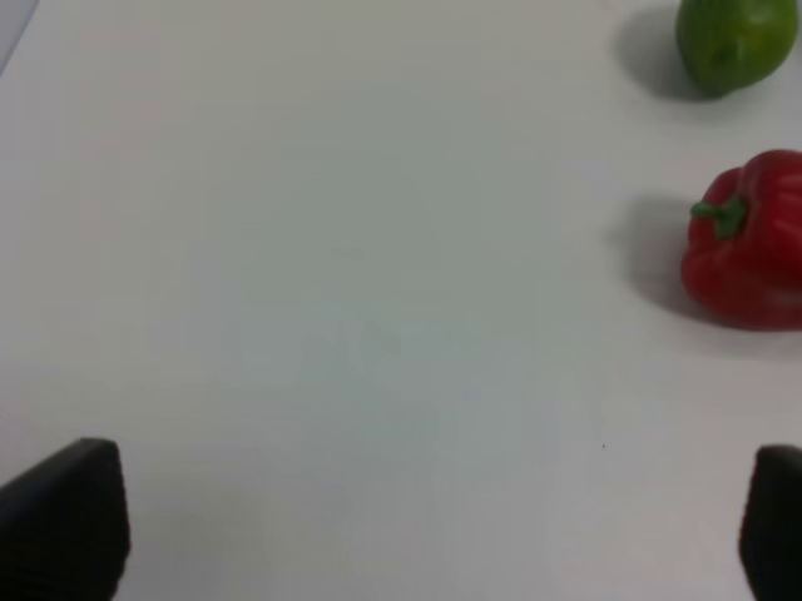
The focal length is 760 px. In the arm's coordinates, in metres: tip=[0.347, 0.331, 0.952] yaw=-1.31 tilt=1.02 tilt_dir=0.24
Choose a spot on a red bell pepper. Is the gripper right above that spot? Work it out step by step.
Red bell pepper: pixel (752, 244)
Going straight down, the gripper lands: below the picture
Error right in the picture ≈ 0.167 m
Error up in the picture ≈ 0.186 m
Picture right, in the arm's axes = (cos(yaw), sin(yaw)) = (cos(-1.31), sin(-1.31)) = (0.258, -0.966)
Picture up, in the arm's axes = (-sin(yaw), cos(yaw)) = (0.966, 0.258)
Move = error right * picture right + error up * picture up = 0.167 * (0.258, -0.966) + 0.186 * (0.966, 0.258) = (0.223, -0.113) m
New position = tip + move = (0.347, 0.331) + (0.223, -0.113) = (0.570, 0.218) m
Length of the move = sqrt(0.223^2 + (-0.113)^2) = 0.250 m
Lined up (within 0.02 m)? 0.250 >= 0.02, so no
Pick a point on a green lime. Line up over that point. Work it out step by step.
Green lime: pixel (736, 43)
Going straight down, the gripper lands: below the picture
Error right in the picture ≈ 0.182 m
Error up in the picture ≈ 0.310 m
Picture right, in the arm's axes = (cos(yaw), sin(yaw)) = (cos(-1.31), sin(-1.31)) = (0.258, -0.966)
Picture up, in the arm's axes = (-sin(yaw), cos(yaw)) = (0.966, 0.258)
Move = error right * picture right + error up * picture up = 0.182 * (0.258, -0.966) + 0.310 * (0.966, 0.258) = (0.346, -0.096) m
New position = tip + move = (0.347, 0.331) + (0.346, -0.096) = (0.693, 0.235) m
Length of the move = sqrt(0.346^2 + (-0.096)^2) = 0.359 m
Already lined up (within 0.02 m)? 0.359 >= 0.02, so no
